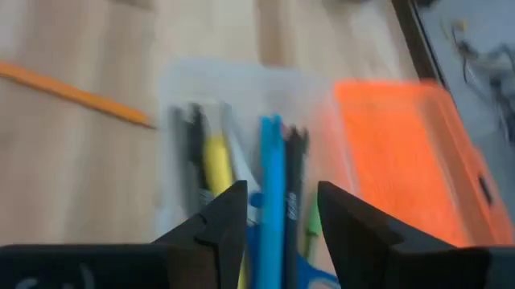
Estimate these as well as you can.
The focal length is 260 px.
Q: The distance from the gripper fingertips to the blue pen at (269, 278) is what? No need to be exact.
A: My estimate: 7 cm.
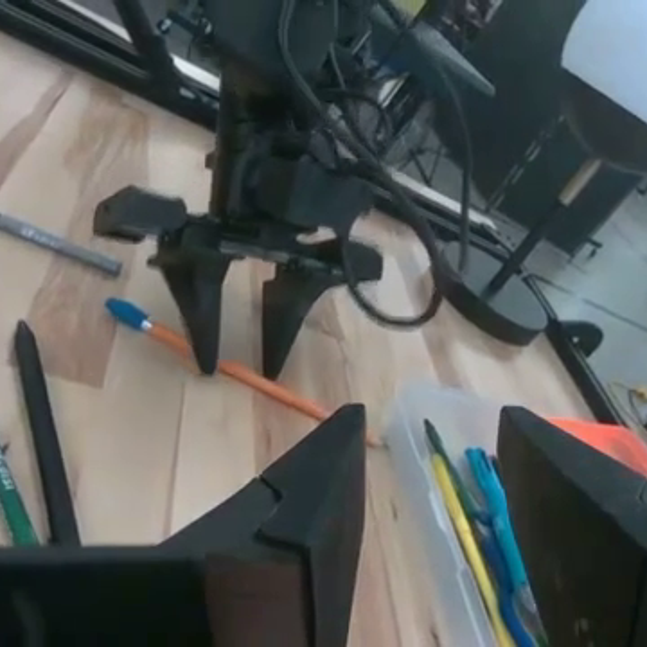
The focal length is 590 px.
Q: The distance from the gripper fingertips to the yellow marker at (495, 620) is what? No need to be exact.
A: My estimate: 27 cm.
